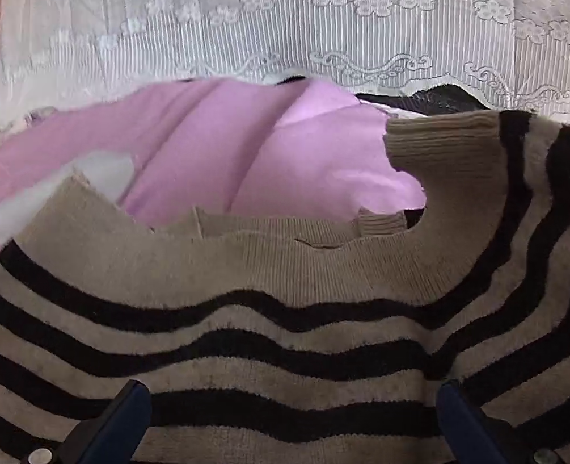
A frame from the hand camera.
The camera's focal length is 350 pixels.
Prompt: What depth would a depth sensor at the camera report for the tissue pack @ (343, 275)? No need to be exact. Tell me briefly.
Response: The camera can't see the tissue pack from here.

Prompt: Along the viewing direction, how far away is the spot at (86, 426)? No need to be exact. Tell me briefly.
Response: Around 73mm.

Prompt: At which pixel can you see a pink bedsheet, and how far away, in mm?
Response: (211, 153), 304mm

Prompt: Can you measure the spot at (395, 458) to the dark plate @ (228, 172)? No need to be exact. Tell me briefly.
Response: I can't spot any dark plate.

